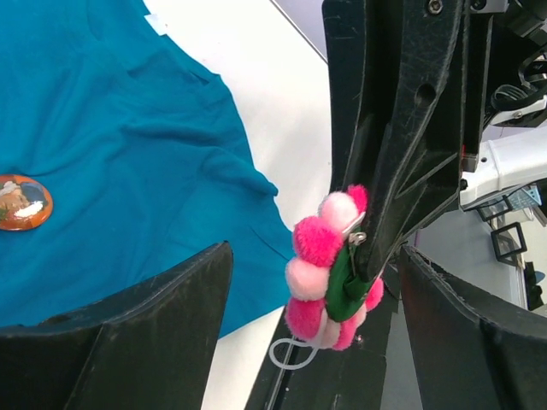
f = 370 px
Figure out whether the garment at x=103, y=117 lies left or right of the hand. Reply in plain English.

I'm going with left.

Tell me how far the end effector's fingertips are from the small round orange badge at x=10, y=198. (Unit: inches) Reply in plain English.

I estimate 9.5in.

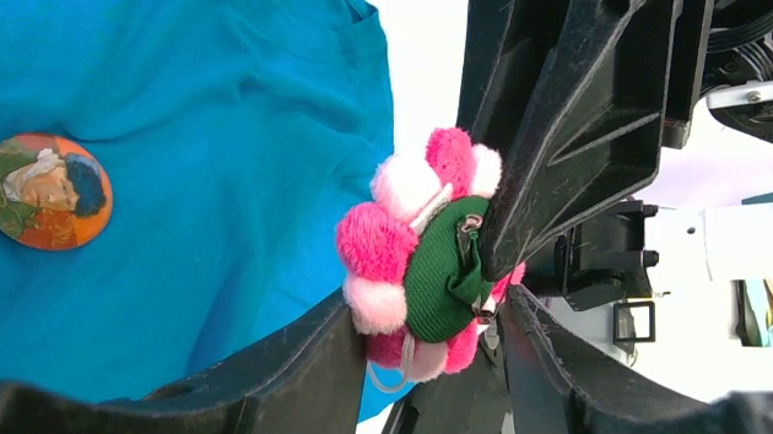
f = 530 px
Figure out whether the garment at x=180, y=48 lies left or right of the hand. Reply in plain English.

I'm going with left.

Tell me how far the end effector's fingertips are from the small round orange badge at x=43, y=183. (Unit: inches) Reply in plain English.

I estimate 6.0in.

